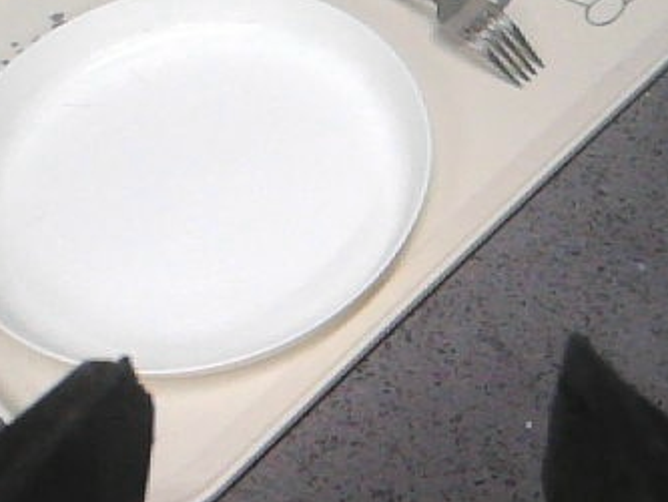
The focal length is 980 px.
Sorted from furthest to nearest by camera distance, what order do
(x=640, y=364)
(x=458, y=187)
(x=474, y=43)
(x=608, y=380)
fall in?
(x=474, y=43) > (x=458, y=187) > (x=640, y=364) > (x=608, y=380)

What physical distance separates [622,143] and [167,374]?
0.194 m

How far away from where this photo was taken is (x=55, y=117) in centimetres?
40.4

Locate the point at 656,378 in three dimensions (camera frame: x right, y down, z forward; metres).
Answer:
(0.107, 0.042, 0.328)

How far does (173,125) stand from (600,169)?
0.559ft

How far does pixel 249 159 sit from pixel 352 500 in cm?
14.0

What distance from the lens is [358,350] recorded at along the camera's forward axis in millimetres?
333

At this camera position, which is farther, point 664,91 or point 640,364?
point 664,91

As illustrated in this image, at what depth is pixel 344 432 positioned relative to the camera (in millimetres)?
327

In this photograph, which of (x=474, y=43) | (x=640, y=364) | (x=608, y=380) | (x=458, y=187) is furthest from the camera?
(x=474, y=43)

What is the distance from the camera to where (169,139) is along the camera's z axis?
395 mm

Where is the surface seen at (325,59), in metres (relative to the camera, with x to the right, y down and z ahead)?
(-0.003, -0.079, 0.404)

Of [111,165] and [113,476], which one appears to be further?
[111,165]

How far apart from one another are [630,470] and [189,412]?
251 mm

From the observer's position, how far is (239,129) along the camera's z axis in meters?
0.394

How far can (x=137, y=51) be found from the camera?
16.51 inches

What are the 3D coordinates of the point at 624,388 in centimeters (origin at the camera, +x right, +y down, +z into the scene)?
(3.1, 1.5, 10.6)

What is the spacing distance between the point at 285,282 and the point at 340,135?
69 millimetres

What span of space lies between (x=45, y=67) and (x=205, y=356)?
0.152 m

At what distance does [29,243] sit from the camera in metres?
0.373

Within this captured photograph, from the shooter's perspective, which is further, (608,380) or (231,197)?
(231,197)

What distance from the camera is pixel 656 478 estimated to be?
0.091m

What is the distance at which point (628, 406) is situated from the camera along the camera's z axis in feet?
0.335
